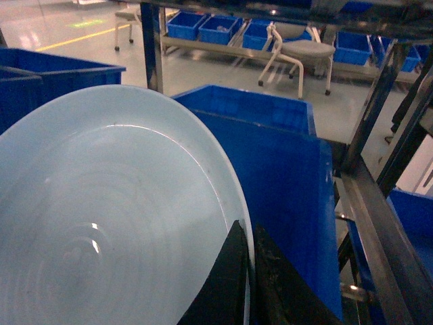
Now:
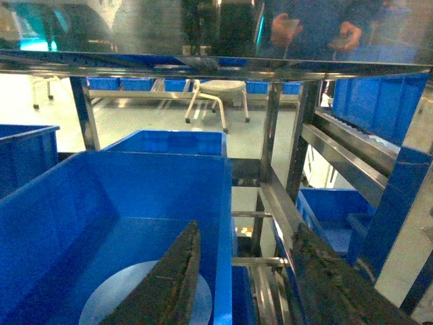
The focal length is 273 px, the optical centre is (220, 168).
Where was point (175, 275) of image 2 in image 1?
on the gripper
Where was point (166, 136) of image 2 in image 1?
[237, 96]
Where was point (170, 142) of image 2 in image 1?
[241, 104]
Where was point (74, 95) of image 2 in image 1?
[143, 31]
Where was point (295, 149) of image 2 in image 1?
[403, 139]
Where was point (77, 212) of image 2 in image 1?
hidden
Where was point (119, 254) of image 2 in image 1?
hidden
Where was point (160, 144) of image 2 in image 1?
[230, 105]
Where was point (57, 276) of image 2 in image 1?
hidden
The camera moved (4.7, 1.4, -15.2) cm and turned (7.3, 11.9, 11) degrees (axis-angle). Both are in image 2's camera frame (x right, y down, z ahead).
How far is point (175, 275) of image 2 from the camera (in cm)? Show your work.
Same point in image 1: it moves with the camera, so can't triangulate
Depth by eye: about 7.2 cm
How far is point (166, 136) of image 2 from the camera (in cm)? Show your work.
Same point in image 1: (237, 96)
Lens distortion: small
Without the rotation = (237, 96) rotated by (-7.3, -11.9, -11) degrees = (170, 135)
Parallax in x = 170 - 166 = 4 px, too small to triangulate
Depth by eye: about 103.3 cm
